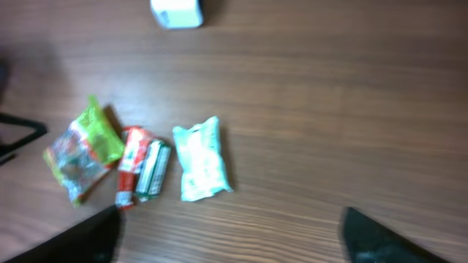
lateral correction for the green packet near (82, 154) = Left
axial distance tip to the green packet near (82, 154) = 12.3in
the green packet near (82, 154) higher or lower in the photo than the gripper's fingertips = Higher
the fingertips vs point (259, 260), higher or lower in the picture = Higher
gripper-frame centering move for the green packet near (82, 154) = Left by 11.2in, down by 6.1in
